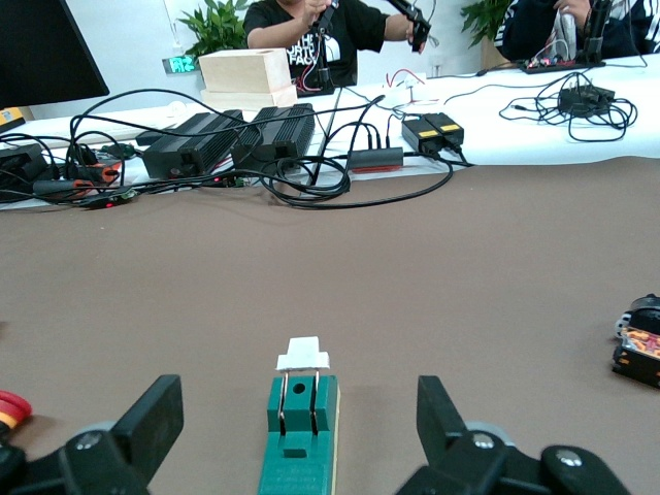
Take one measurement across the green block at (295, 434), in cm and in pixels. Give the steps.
True span ~ 4.5 cm
Edge pixels: (268, 433), (335, 437)
Span in the image = sqrt((335 - 268)**2 + (437 - 433)**2) = 67 px
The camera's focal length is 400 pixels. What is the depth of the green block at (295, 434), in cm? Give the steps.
Distance from the camera = focal length * true span / span in the image = 400 * 4.5 / 67 = 26.9 cm
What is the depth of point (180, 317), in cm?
42.3
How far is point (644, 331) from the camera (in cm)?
29.8
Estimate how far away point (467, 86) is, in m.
1.050
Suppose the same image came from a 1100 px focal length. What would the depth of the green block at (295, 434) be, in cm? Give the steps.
Distance from the camera = focal length * true span / span in the image = 1100 * 4.5 / 67 = 73.9 cm
